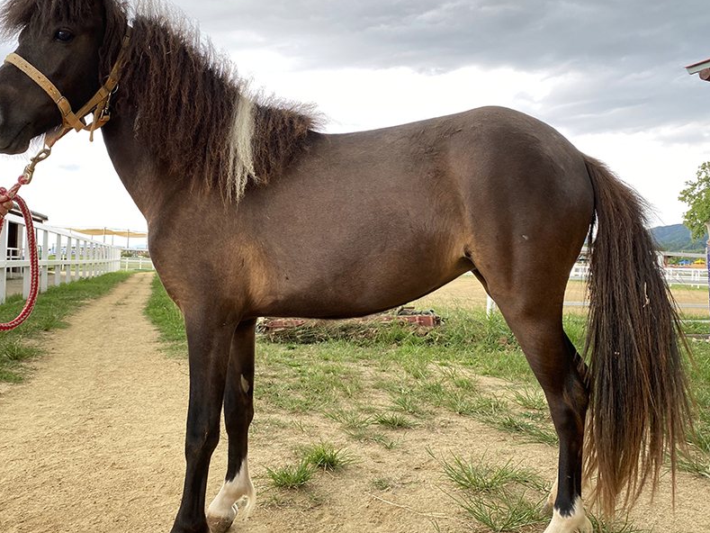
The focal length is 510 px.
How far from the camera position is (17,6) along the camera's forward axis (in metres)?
2.13

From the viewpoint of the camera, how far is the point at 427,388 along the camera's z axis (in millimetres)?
4500

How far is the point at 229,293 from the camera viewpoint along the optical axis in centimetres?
212

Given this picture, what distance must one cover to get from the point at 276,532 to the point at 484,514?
92 cm

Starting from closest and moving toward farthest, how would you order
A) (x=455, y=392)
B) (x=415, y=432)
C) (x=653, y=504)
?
(x=653, y=504), (x=415, y=432), (x=455, y=392)

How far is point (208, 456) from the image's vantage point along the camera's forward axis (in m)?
2.11

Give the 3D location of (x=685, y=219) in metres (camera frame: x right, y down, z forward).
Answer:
(29.46, -4.22, 47.53)

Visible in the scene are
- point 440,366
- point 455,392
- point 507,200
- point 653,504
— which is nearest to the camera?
point 507,200

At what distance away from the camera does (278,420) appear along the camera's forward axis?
366 cm

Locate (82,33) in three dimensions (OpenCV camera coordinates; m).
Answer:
(-1.17, -1.00, 2.15)

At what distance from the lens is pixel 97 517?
228cm

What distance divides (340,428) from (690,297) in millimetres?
15357

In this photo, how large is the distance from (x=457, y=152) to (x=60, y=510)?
241 centimetres

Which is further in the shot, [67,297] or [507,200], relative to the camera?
[67,297]

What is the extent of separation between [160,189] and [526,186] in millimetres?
1544

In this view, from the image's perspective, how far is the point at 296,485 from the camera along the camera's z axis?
8.66ft

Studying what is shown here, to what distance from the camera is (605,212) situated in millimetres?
2249

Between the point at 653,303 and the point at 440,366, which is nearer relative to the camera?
the point at 653,303

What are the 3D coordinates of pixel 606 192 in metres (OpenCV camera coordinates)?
(1.08, -0.32, 2.27)

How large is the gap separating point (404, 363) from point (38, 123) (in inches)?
161

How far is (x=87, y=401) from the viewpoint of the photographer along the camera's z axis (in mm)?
4018

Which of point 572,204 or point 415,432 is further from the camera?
point 415,432

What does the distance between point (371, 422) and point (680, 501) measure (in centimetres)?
182
